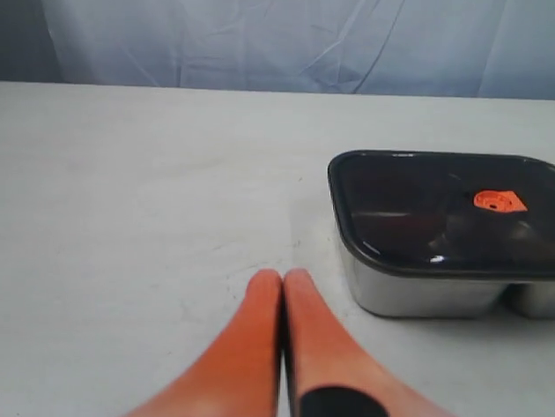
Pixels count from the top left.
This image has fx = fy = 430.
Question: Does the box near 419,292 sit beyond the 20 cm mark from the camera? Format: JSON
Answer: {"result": true}

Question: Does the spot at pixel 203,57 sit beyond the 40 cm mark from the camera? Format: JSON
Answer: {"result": true}

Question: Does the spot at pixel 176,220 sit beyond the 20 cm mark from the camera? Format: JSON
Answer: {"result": true}

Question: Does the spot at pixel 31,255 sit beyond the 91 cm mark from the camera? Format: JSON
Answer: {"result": false}

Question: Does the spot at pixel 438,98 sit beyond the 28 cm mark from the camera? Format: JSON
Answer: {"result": true}

